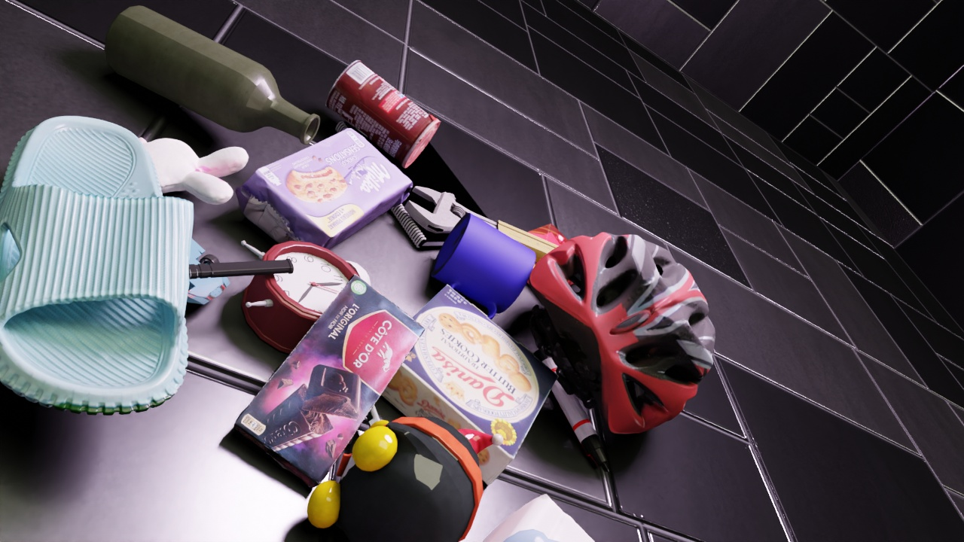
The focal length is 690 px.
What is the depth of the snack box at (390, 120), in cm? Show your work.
Edge pixels: (337, 77), (425, 147)
Real size ≈ 13.5 cm
Size in pixels = √((425 − 337)² + (147 − 77)²) = 112 px
Distance = focal length × real size ÷ size in pixels = 690 × 13.5 ÷ 112 = 83.2 cm
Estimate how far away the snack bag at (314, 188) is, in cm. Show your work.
Edge pixels: (263, 231), (382, 153)
Real size ≈ 14.4 cm
Size in pixels = √((382 − 263)² + (231 − 153)²) = 142 px
Distance = focal length × real size ÷ size in pixels = 690 × 14.4 ÷ 142 = 70.0 cm
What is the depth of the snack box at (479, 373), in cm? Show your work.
Edge pixels: (413, 317), (534, 420)
Real size ≈ 14.4 cm
Size in pixels = √((534 − 413)² + (420 − 317)²) = 159 px
Distance = focal length × real size ÷ size in pixels = 690 × 14.4 ÷ 159 = 62.5 cm
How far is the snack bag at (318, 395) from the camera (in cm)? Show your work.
Edge pixels: (394, 303), (274, 458)
Real size ≈ 14.7 cm
Size in pixels = √((394 − 274)² + (458 − 303)²) = 196 px
Distance = focal length × real size ÷ size in pixels = 690 × 14.7 ÷ 196 = 51.8 cm
